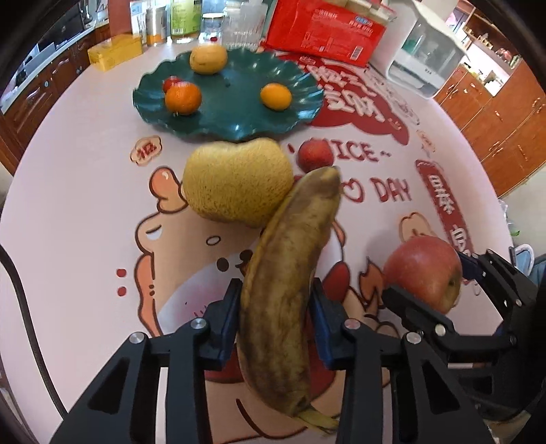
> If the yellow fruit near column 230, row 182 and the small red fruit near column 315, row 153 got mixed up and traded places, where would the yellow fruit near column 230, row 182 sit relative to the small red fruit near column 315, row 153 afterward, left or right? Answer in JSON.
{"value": "right"}
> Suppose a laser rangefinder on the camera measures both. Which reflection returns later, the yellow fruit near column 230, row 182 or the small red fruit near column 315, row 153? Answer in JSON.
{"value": "the small red fruit"}
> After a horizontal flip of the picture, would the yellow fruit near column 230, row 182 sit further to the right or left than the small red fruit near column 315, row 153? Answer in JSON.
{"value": "right"}
